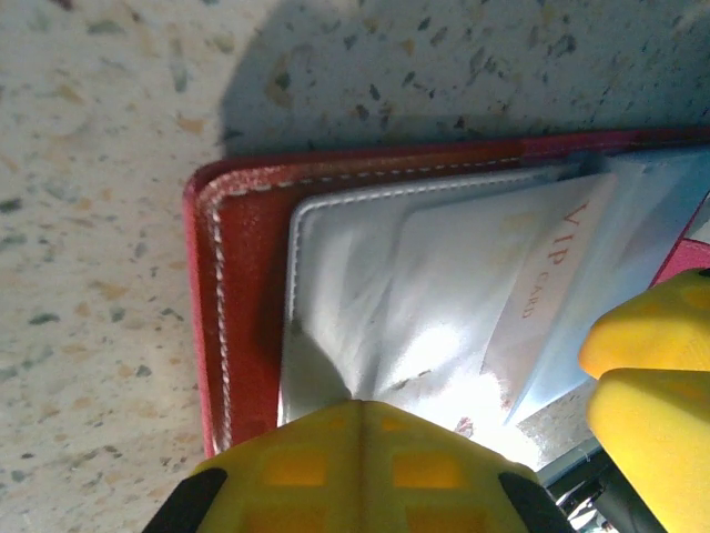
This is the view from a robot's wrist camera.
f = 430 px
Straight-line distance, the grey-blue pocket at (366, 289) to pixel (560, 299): 3 in.
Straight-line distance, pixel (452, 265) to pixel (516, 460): 7 in.
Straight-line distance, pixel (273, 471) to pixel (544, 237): 3 in.
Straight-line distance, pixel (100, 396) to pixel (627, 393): 4 in.
